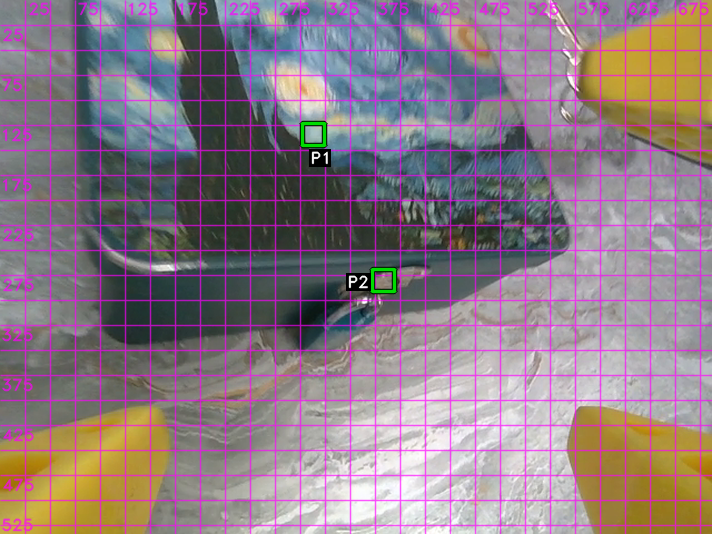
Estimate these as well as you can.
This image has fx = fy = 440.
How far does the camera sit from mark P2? Around 14.3 centimeters.
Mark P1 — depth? 13.4 centimeters or so.
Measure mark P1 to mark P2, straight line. About 5.1 centimeters.
